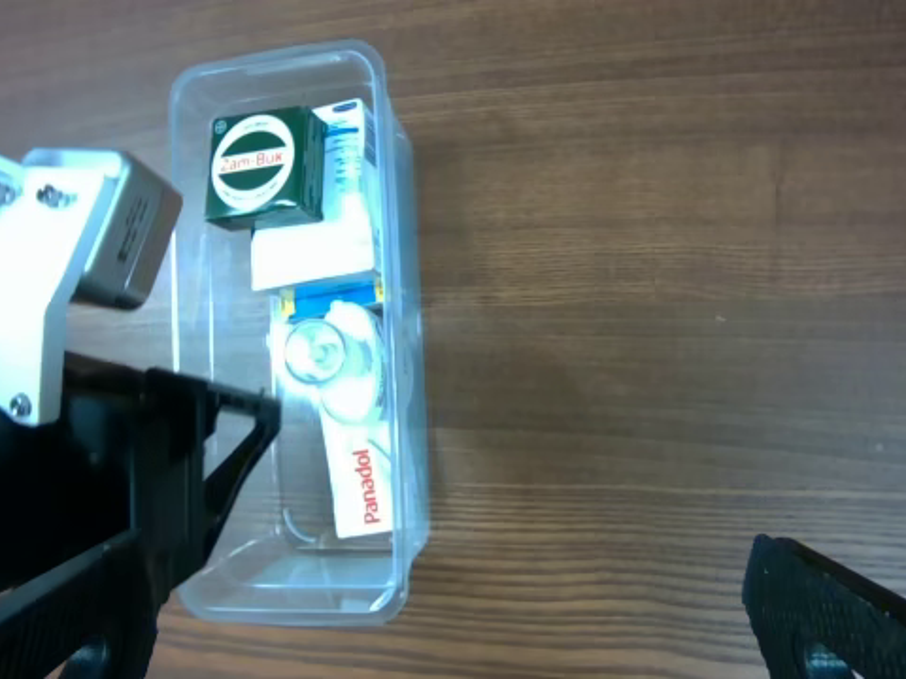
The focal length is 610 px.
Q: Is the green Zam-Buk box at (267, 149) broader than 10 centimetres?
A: no
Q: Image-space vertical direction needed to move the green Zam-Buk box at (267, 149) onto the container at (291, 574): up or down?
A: down
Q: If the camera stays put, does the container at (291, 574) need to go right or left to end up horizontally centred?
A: right
